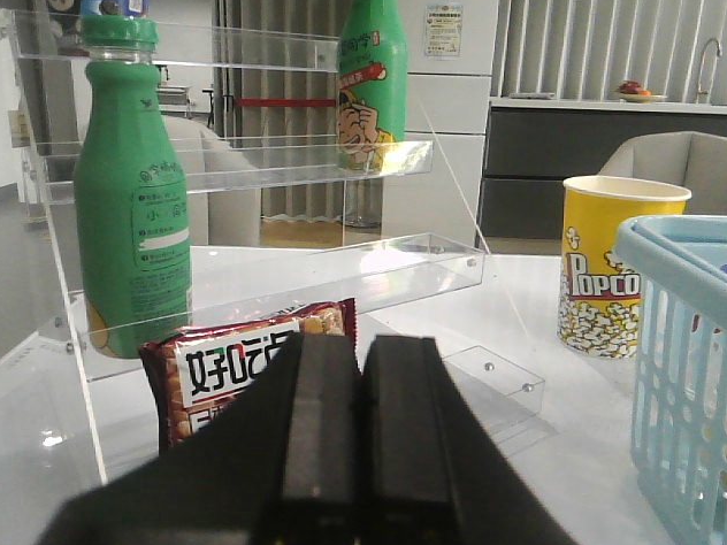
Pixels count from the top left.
Camera distance of pixel 621,158? (Unit: centimetres) Round it. Tell me briefly.
Answer: Looks like 156 centimetres.
Need depth of pixel 702,501 from the camera. (Unit: centimetres) Round it. Tell me briefly.
Answer: Looks like 33 centimetres.
pixel 388,62 further from lens than pixel 368,425
Write 1 for yes and 0 for no.
Answer: 1
Pixel 652,374 further away than pixel 324,504? Write 1 for yes and 0 for no.
Answer: 1
Give the depth of pixel 186,477 relative to the camera. (Unit: centimetres) Round it. Tell me briefly.
Answer: 7 centimetres, roughly.
